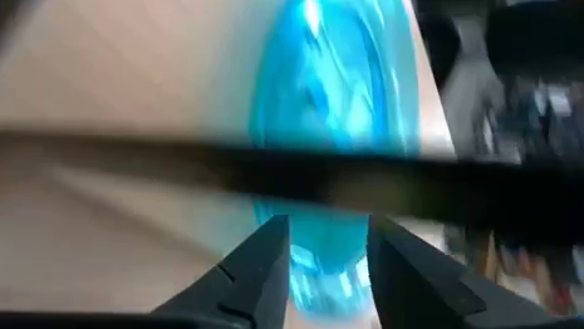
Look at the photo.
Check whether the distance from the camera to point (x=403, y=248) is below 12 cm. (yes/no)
Yes
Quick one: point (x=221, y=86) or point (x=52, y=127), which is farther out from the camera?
Point (x=221, y=86)
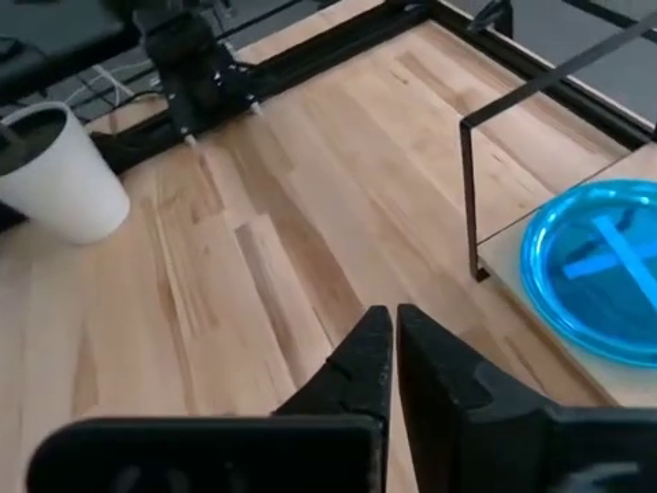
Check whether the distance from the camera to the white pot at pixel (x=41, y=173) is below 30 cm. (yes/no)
No
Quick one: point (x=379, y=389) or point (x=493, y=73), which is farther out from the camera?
Point (x=493, y=73)
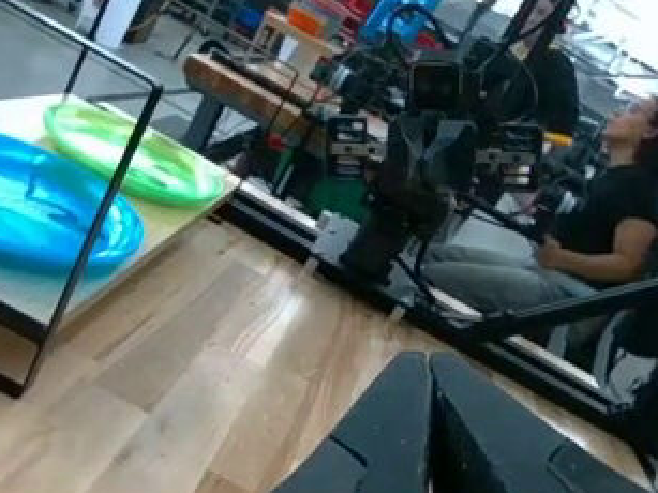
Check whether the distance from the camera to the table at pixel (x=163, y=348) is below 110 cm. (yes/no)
Yes
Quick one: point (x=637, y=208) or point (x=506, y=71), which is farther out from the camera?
Point (x=637, y=208)
